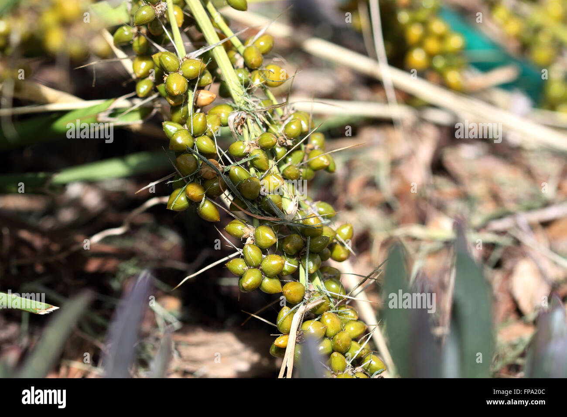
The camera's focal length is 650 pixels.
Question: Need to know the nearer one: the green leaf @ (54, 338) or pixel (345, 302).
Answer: the green leaf @ (54, 338)

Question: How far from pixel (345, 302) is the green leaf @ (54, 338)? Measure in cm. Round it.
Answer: 12 cm

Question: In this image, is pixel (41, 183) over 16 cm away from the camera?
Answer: yes

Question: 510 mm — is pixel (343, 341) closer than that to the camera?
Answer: yes

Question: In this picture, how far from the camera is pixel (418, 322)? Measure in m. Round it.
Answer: 0.24 m

